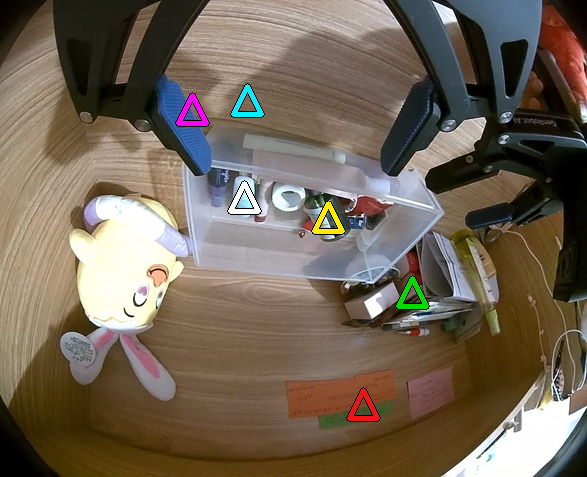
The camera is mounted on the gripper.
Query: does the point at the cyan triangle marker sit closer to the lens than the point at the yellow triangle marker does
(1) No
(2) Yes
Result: 2
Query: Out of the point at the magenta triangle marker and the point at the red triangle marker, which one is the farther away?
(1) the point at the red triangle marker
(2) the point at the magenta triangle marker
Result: 1
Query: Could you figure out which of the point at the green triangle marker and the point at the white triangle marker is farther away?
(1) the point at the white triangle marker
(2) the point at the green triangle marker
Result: 2
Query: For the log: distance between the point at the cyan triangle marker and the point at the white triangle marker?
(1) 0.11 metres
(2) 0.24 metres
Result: 1
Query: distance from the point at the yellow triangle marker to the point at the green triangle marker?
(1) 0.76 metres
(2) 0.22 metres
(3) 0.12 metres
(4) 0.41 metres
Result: 2
